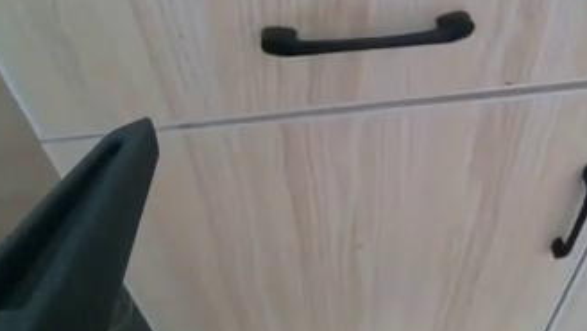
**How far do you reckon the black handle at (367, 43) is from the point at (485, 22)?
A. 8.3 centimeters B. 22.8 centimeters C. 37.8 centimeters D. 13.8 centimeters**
A

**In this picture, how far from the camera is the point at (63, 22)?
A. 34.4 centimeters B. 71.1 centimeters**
A

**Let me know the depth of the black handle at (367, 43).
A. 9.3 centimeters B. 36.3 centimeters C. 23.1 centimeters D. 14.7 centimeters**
B

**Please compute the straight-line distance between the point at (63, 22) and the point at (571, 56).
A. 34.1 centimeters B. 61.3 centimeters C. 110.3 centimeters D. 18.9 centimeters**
A

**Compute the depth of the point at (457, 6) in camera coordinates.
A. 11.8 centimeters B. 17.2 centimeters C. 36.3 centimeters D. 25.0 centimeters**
C

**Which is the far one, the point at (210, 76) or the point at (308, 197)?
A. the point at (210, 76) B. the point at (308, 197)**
B

